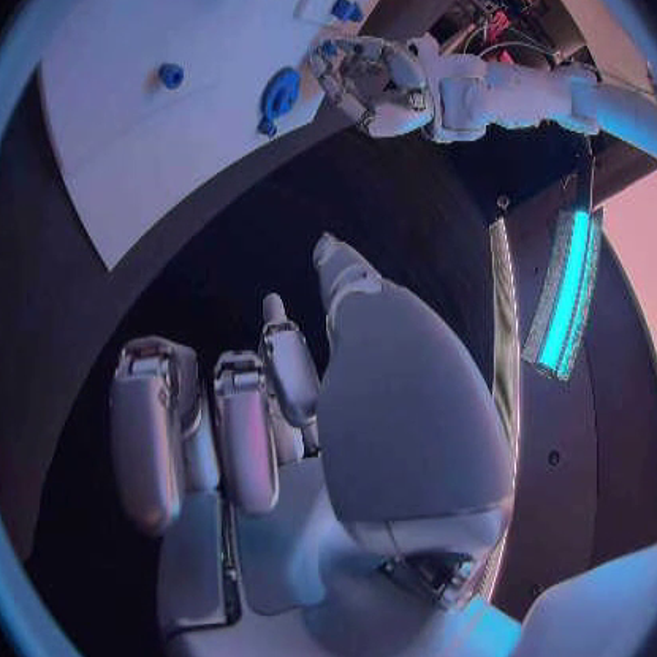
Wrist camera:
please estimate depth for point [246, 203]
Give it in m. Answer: approx. 0.355 m
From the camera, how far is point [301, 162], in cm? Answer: approx. 45.0 cm
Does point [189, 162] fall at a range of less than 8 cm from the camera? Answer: no
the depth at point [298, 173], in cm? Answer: approx. 44.3 cm
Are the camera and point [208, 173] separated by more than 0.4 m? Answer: no
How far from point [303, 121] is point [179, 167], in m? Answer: approx. 0.260 m
